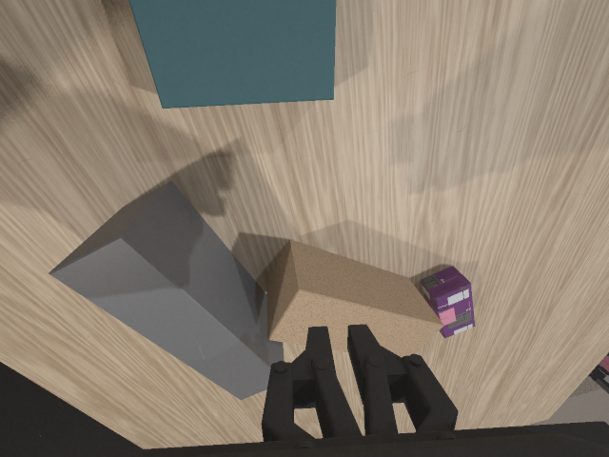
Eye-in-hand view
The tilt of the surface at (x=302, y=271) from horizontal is 90°.
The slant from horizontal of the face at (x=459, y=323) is 0°.
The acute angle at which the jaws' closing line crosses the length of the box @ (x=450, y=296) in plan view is 66°.
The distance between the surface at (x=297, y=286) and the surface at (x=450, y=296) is 16.9 centimeters.
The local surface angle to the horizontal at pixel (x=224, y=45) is 0°.
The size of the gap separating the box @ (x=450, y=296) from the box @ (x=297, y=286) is 1.5 centimeters.
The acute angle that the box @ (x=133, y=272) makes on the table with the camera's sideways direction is 65°.
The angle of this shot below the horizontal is 58°.
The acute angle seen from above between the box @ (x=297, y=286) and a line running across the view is 26°.
